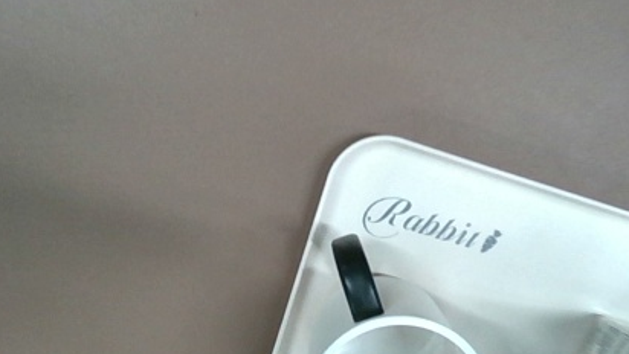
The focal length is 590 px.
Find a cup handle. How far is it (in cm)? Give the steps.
Location: (348, 255)
Opposite edges: (342, 236), (369, 316)
Size in pixels = √((369 - 342)² + (316 - 236)²) = 84 px
Actual size ≈ 4.6 cm
Depth = focal length · actual size / size in pixels = 590 · 4.6 / 84 = 32.3 cm
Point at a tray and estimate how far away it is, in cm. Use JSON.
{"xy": [522, 260], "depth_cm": 38.1}
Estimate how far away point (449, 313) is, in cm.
38.3
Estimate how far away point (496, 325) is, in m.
0.387
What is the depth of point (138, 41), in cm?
34.2
